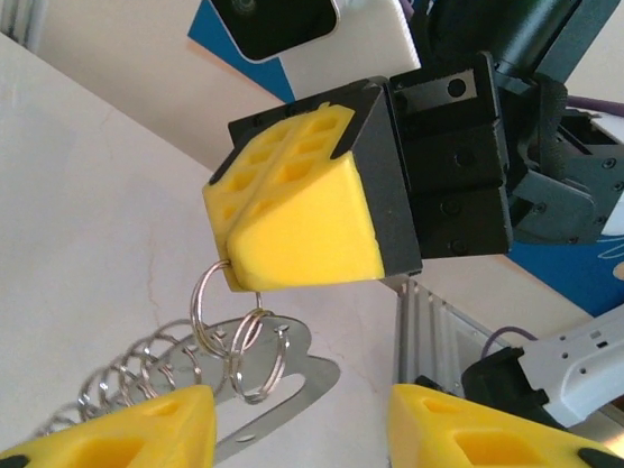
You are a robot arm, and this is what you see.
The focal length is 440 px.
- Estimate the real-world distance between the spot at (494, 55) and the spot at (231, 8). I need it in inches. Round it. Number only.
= 5
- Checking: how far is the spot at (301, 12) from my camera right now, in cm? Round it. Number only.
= 15
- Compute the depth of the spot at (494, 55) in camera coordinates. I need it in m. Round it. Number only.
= 0.20
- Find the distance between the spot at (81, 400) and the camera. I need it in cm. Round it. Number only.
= 31
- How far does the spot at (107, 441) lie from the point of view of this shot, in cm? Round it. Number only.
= 7
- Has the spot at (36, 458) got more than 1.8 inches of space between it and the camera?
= Yes
